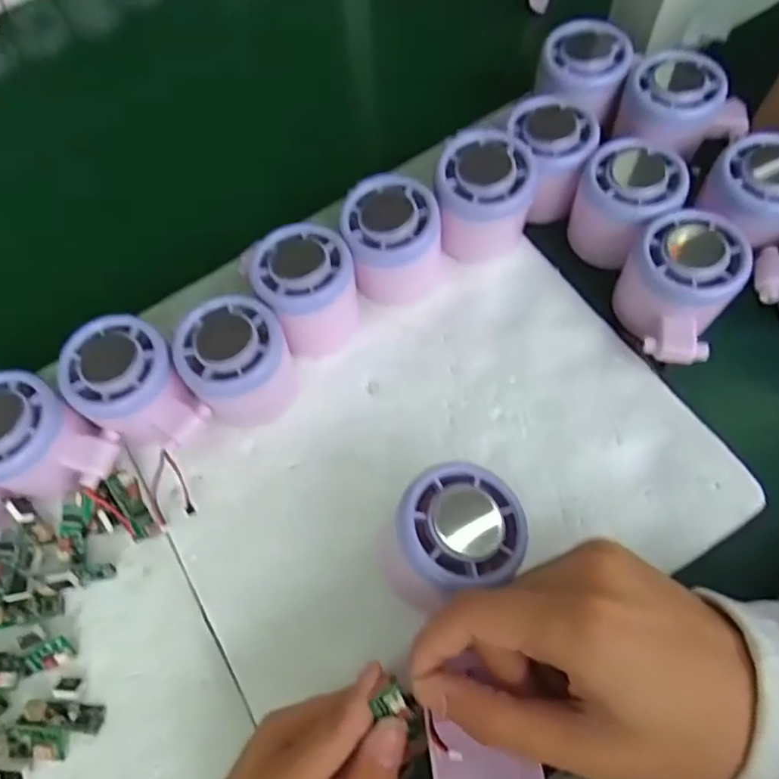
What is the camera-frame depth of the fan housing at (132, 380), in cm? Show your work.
Edges: (89, 321), (167, 446)
Actual size across the view ~ 7.9 cm
Size in the image = sqrt((167 - 89)**2 + (446 - 321)**2) = 147 px
Focal length ~ 600 px
Depth = focal length * actual size / size in the image = 600 * 7.9 / 147 = 32.2 cm
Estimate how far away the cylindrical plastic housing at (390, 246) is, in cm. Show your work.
Edges: (390, 173), (390, 304)
Actual size across the view ~ 7.6 cm
Size in the image = 304 - 173 = 131 px
Depth = focal length * actual size / size in the image = 600 * 7.6 / 131 = 34.8 cm
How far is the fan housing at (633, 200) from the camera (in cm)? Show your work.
Edges: (574, 252), (673, 152)
Actual size across the view ~ 8.3 cm
Size in the image = sqrt((673 - 574)**2 + (252 - 152)**2) = 141 px
Depth = focal length * actual size / size in the image = 600 * 8.3 / 141 = 35.3 cm
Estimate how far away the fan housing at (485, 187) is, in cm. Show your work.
Edges: (482, 128), (482, 261)
Actual size across the view ~ 7.8 cm
Size in the image = 261 - 128 = 133 px
Depth = focal length * actual size / size in the image = 600 * 7.8 / 133 = 35.2 cm
